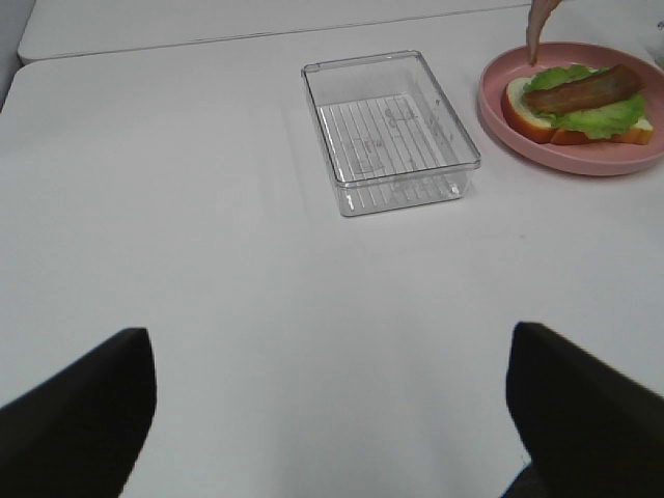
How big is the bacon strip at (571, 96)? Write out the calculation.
True size ~ 10.9 cm
Endpoints: (534, 108), (638, 76)
Size in the image = sqrt((638 - 534)**2 + (108 - 76)**2) = 109 px
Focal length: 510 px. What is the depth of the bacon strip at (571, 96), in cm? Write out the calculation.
Depth = focal length * true size / size in the image = 510 * 10.9 / 109 = 51.0 cm
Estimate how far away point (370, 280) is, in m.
0.429
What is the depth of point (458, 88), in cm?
60.5
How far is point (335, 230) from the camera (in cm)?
46.6
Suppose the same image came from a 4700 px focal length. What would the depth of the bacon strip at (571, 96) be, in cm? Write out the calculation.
Depth = focal length * true size / size in the image = 4700 * 10.9 / 109 = 470.0 cm
